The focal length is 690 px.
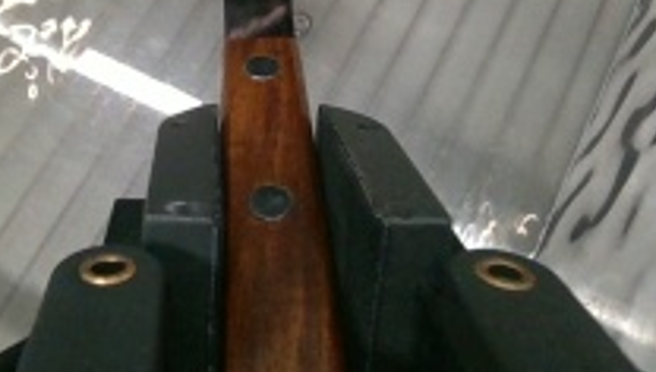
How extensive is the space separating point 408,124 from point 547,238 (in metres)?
0.041

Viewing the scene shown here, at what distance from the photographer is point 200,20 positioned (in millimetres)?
174

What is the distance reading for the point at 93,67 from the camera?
0.544 feet

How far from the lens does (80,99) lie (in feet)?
0.537

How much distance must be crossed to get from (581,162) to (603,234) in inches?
1.38

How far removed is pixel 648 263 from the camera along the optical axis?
128mm

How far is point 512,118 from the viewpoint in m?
0.184

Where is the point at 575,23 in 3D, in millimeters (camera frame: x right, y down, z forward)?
(64, -44, 193)

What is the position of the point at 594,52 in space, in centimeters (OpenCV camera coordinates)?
(6.8, -3.6, 19.1)

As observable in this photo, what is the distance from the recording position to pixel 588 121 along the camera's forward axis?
0.187 m

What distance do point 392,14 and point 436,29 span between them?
0.012 metres

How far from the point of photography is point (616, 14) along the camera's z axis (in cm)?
19.5

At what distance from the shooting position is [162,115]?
16.7cm

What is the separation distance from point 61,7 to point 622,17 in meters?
0.149

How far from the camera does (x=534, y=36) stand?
19.0cm

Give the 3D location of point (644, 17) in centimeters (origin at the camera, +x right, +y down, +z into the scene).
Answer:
(7.9, -4.4, 18.9)
